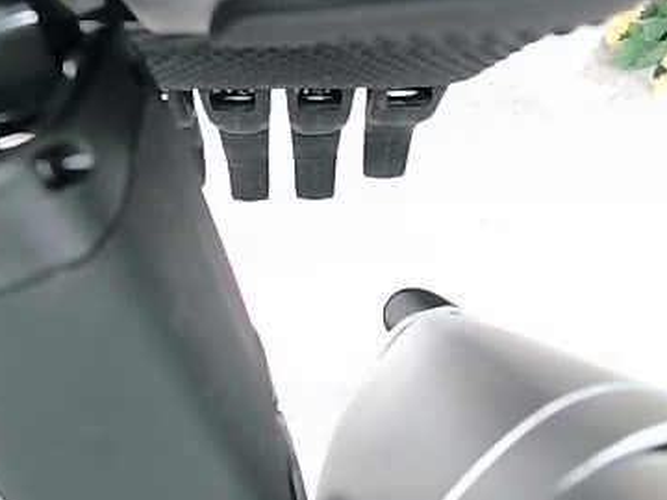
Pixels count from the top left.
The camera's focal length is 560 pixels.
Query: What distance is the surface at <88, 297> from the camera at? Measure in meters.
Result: 0.06
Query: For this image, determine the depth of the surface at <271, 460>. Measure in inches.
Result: 3
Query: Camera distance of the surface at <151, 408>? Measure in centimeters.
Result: 7
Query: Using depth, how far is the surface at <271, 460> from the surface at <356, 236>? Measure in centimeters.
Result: 48
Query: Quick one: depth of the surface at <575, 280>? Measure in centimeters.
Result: 53
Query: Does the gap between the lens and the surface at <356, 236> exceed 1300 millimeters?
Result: No
